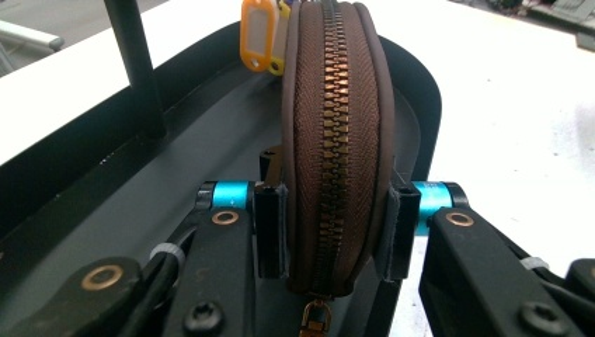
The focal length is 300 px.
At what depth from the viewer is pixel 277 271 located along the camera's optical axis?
0.08 m

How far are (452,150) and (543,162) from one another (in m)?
0.06

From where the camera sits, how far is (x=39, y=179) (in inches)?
4.96

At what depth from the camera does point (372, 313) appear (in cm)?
12.1

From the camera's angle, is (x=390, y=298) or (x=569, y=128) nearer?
(x=390, y=298)

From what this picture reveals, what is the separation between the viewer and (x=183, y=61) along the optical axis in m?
0.18

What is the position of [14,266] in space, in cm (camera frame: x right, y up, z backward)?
(-11.0, -3.8, -11.8)

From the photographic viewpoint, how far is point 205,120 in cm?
18.5

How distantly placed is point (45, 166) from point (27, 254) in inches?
1.42

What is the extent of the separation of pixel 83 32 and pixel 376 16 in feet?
4.73

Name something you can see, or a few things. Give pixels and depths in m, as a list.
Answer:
- post [135, 62]: 0.135 m

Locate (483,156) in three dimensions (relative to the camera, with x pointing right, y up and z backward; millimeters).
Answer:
(122, 7, -197)

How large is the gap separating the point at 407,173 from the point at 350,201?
4.50 inches

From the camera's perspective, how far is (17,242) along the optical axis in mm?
122

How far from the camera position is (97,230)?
13.2 centimetres

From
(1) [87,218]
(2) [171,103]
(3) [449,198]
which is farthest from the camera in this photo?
(2) [171,103]

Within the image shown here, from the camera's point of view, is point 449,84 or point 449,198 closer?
point 449,198

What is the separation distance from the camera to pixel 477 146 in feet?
0.67
